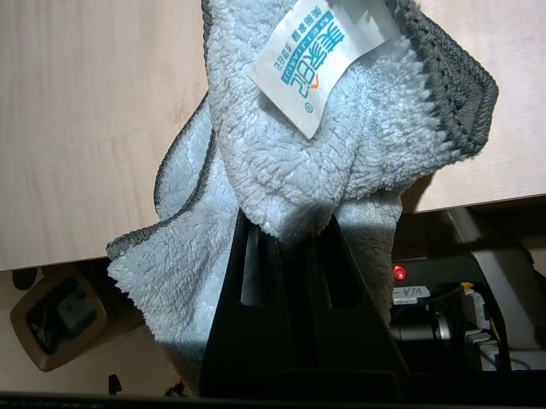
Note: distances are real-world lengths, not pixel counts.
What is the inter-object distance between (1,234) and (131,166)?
0.341 ft

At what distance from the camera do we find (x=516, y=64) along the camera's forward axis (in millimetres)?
196

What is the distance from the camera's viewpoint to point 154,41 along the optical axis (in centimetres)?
22.2

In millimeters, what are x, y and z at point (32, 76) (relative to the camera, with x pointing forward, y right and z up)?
(232, -157, 83)

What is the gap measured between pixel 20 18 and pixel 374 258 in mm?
269

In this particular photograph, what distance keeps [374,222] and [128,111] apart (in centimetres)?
16.8

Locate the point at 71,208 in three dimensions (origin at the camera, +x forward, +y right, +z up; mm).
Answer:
(227, -127, -2)

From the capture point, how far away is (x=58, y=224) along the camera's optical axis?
0.748 ft

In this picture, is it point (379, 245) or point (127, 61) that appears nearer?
point (379, 245)

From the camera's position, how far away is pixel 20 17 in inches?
9.24

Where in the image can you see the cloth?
[295, 171]

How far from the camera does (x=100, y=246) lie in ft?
0.729

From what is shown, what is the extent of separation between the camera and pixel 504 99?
0.196 meters

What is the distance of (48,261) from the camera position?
9.01 inches

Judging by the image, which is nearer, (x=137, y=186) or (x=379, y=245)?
(x=379, y=245)

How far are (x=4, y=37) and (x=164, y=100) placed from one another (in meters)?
0.124

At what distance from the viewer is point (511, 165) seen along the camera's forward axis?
195mm

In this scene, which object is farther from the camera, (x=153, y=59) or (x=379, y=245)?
(x=153, y=59)
